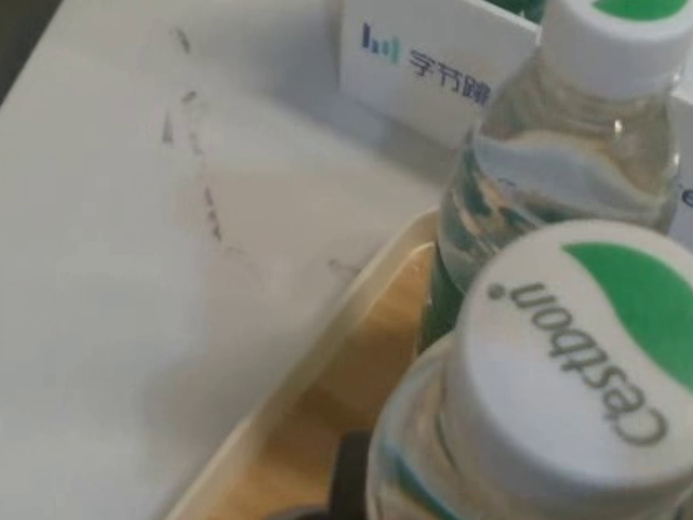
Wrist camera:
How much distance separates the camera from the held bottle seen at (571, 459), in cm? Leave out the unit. 11.0
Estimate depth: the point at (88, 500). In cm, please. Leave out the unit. 34.6
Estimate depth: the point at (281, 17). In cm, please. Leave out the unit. 48.5
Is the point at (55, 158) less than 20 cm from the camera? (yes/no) No.
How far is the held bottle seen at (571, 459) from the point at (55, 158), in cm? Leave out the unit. 36.0
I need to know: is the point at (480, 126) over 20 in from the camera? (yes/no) No.
